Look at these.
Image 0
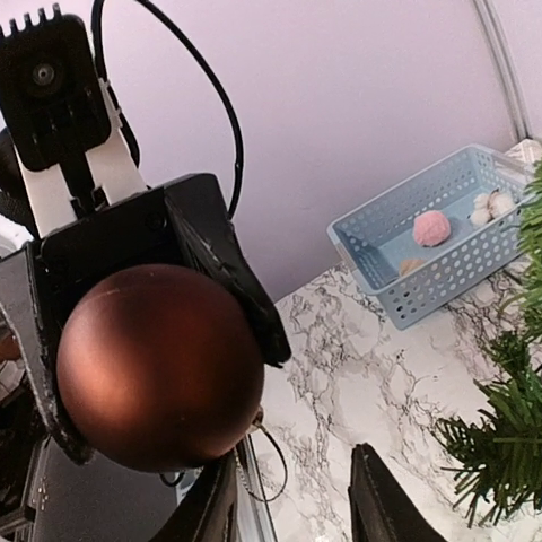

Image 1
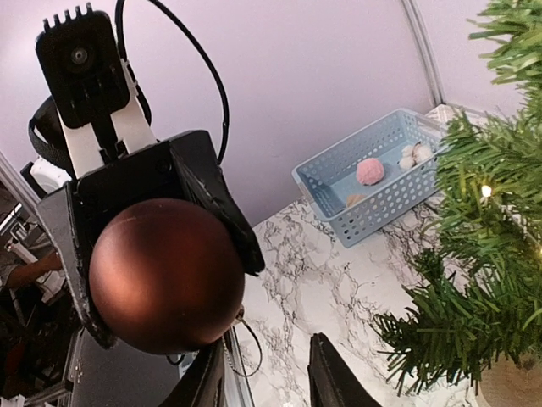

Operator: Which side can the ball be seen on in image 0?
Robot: left
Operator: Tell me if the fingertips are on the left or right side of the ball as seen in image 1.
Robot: right
